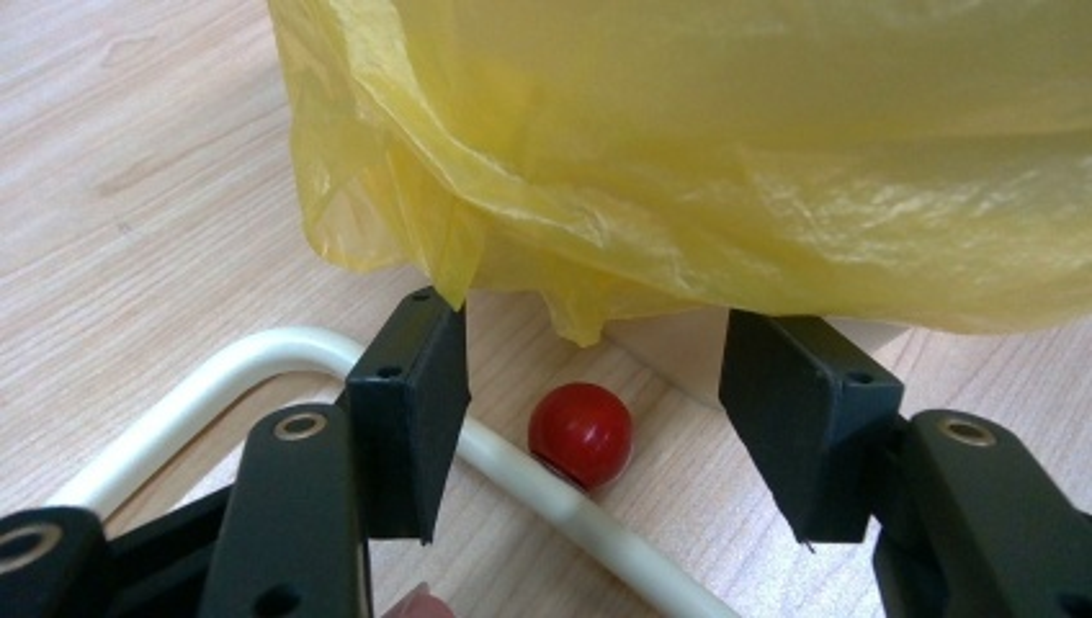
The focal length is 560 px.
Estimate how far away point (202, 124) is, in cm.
19.3
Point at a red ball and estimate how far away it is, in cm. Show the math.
Pixel: (580, 426)
Opposite edges: (539, 403), (627, 460)
Span in the image = √((627 - 539)² + (460 - 403)²) = 105 px
Actual span ≈ 2.4 cm
Distance = focal length · actual span / span in the image = 560 · 2.4 / 105 = 12.8 cm
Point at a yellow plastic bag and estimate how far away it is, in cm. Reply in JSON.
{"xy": [843, 199], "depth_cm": 6.7}
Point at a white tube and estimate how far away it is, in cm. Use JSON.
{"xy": [282, 351], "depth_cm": 13.7}
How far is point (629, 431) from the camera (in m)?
0.13
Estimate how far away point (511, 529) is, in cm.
13.6
